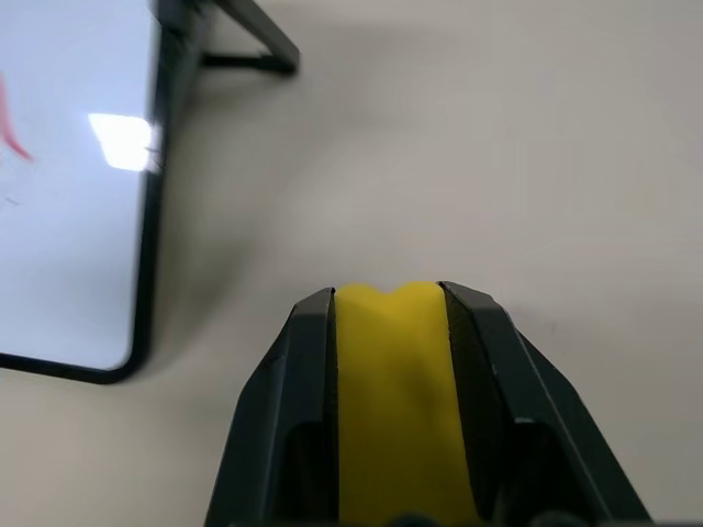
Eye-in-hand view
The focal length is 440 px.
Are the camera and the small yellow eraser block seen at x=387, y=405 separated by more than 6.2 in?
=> No
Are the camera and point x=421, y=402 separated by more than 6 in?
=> No
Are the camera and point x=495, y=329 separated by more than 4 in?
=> No
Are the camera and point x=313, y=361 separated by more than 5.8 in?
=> No
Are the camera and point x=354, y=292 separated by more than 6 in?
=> No
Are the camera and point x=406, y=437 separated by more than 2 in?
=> Yes
